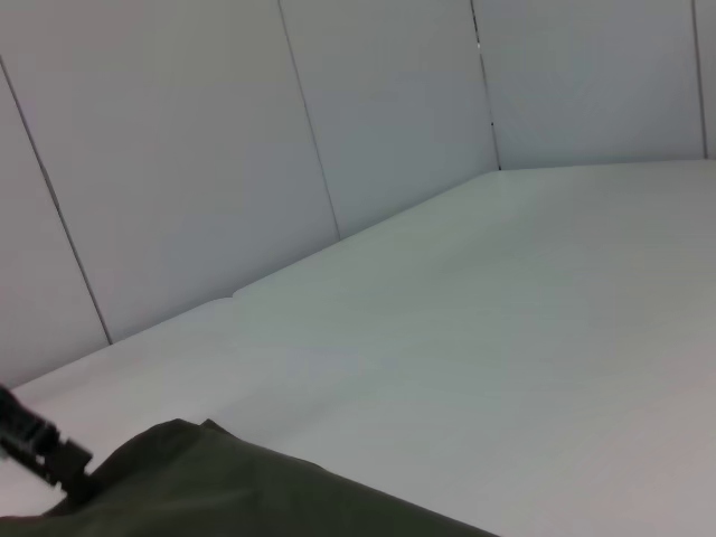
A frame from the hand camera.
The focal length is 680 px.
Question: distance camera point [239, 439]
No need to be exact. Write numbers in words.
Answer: fifty-four centimetres

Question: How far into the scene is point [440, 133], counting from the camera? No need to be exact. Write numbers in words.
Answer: one hundred eighteen centimetres

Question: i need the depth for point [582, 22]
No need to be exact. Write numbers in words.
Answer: one hundred two centimetres

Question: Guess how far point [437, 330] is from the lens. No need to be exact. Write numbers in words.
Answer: sixty-four centimetres

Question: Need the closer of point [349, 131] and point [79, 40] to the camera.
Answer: point [79, 40]

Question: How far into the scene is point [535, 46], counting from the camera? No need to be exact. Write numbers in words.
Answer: one hundred ten centimetres

